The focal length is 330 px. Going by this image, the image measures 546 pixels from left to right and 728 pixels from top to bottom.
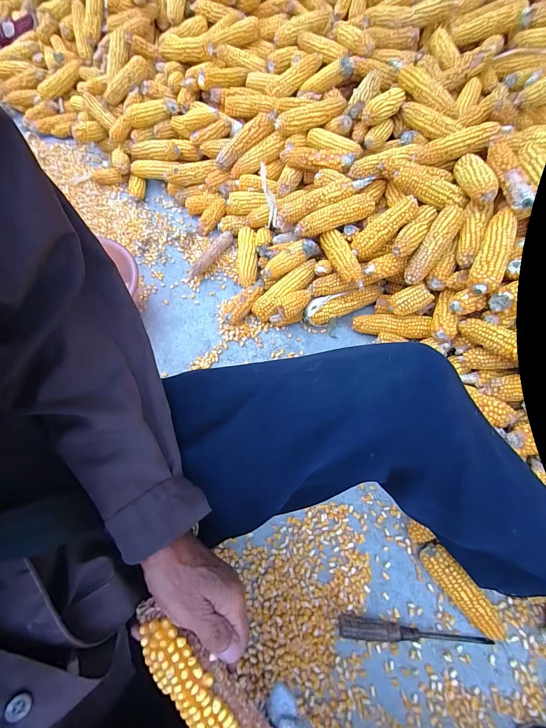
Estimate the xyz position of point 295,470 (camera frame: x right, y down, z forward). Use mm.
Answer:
(20, 96, 294)

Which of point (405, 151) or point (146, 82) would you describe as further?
point (146, 82)

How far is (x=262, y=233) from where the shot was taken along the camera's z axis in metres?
0.81

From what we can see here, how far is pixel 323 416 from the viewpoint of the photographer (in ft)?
0.94

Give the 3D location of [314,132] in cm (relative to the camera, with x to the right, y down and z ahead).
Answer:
(10.5, -58.3, 82.6)

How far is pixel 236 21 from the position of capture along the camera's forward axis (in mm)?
999

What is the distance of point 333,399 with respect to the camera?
284 millimetres

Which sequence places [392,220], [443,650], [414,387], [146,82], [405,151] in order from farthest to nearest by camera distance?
[146,82] > [405,151] > [392,220] > [443,650] > [414,387]

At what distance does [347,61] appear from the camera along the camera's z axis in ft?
2.83

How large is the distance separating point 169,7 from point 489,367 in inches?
57.72

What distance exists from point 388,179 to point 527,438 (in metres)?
0.61

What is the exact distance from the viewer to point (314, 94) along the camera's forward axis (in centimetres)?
89.1

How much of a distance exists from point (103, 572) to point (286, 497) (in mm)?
156

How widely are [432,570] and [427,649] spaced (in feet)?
0.36

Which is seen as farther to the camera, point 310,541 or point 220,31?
point 220,31

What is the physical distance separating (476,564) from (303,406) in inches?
15.80

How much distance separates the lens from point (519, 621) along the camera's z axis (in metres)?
0.50

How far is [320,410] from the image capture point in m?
0.28

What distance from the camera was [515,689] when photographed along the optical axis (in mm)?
467

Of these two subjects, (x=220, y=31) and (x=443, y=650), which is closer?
(x=443, y=650)

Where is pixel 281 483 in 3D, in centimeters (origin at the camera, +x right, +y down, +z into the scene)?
(0.8, 11.0, 30.0)

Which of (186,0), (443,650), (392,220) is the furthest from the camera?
(186,0)

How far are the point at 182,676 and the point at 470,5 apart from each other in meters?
1.67
